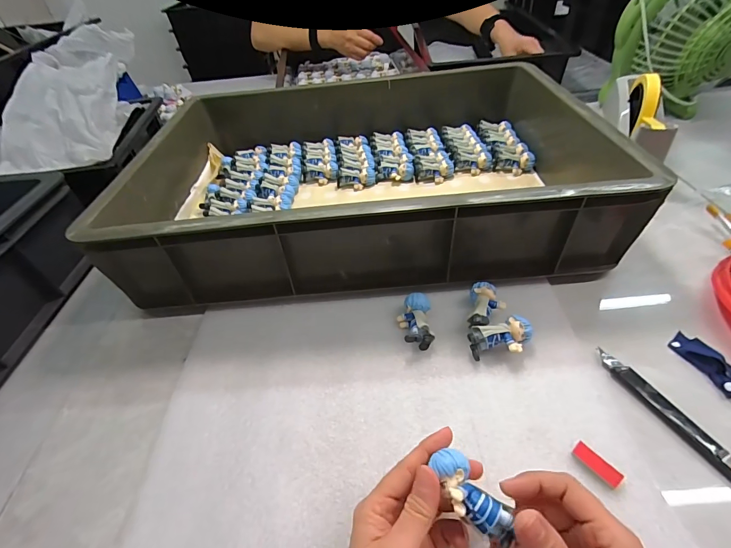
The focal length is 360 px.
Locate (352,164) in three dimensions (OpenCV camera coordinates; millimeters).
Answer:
(-22, -184, 613)

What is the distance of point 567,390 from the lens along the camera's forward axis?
33.0cm

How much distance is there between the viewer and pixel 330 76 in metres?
0.95

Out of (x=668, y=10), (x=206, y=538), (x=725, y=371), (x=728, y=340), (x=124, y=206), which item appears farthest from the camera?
(x=668, y=10)

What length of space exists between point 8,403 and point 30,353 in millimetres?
64

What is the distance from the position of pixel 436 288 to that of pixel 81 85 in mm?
785

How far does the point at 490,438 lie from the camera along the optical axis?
12.11 inches

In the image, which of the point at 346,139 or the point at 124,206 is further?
the point at 346,139

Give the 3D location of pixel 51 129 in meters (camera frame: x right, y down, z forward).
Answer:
(-0.602, -0.277, 0.700)

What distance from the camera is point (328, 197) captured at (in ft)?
1.97

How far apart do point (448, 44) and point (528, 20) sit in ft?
0.86

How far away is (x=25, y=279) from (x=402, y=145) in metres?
0.56

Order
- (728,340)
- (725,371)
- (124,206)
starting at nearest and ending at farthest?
1. (725,371)
2. (728,340)
3. (124,206)

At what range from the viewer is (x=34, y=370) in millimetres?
397

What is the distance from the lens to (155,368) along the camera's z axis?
0.39 meters

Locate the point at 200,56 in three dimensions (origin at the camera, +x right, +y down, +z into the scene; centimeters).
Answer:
(-83.9, -110.9, 185.4)

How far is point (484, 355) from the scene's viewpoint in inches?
14.34

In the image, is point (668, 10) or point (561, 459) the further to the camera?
point (668, 10)

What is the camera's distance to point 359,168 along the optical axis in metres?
0.61

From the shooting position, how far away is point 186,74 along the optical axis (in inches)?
79.36

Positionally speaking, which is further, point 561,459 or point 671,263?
point 671,263

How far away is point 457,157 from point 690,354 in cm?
40.0

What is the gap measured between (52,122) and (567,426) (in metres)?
0.96
